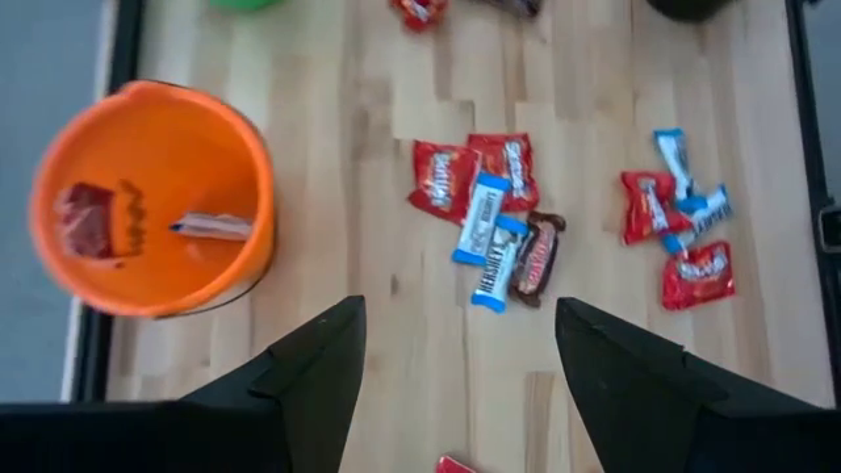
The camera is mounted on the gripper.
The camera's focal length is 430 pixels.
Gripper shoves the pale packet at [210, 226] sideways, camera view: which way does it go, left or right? Left
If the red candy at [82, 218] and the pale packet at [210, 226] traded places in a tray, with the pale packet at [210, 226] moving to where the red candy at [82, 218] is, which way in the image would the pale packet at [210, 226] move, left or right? Left
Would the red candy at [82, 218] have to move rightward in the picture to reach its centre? Yes
